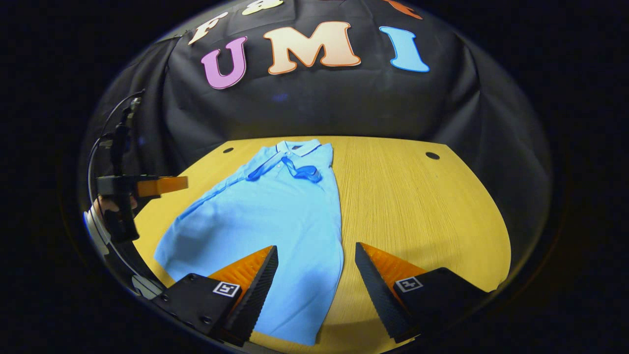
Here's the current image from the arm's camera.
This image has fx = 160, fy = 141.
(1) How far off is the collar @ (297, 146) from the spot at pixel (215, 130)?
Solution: Roughly 50.3 centimetres in a straight line.
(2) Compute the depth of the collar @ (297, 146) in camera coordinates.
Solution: It's about 57.2 centimetres away.
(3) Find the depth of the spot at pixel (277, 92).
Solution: About 53.9 centimetres from the camera.
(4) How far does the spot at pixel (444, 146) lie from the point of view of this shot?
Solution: 47.4 centimetres or so.
